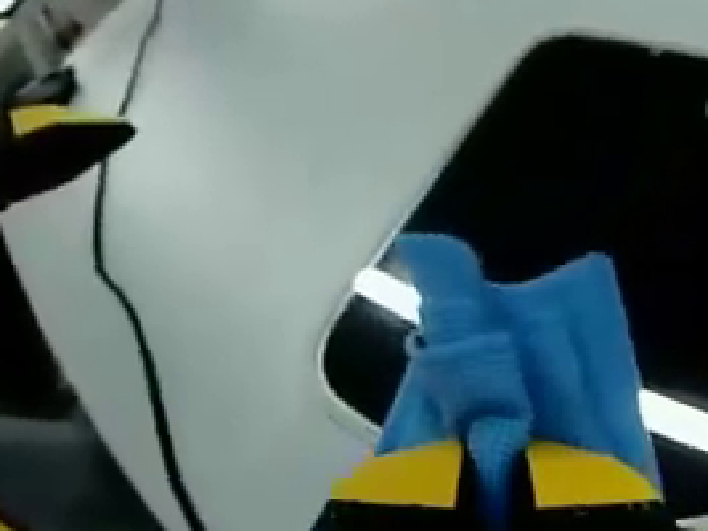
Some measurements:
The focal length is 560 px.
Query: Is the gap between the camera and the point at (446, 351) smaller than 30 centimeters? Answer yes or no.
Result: yes
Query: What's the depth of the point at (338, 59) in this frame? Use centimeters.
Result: about 26.8 centimeters
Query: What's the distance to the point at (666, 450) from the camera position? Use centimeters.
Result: about 11.3 centimeters
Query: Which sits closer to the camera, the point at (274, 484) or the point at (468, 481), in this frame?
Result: the point at (468, 481)
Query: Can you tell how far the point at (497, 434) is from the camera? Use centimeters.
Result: about 10.4 centimeters
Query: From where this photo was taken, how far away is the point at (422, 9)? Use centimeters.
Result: about 25.9 centimeters
